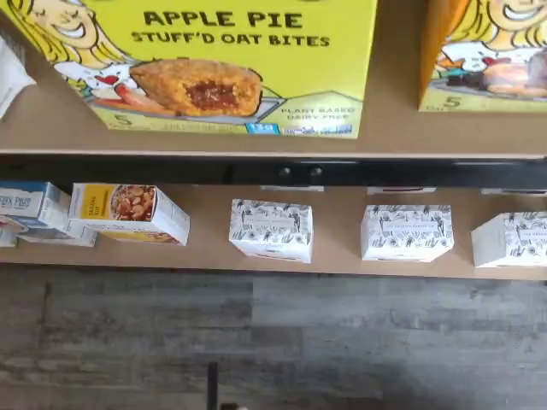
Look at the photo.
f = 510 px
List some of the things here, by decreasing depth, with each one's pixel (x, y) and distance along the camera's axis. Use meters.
1. blue and white box: [34, 212], 0.793 m
2. yellow and white box: [135, 213], 0.782 m
3. white patterned box: [277, 231], 0.772 m
4. white patterned box: [423, 233], 0.751 m
5. white patterned box: [508, 238], 0.736 m
6. yellow apple pie box: [478, 55], 0.242 m
7. yellow apple pie box: [292, 67], 0.239 m

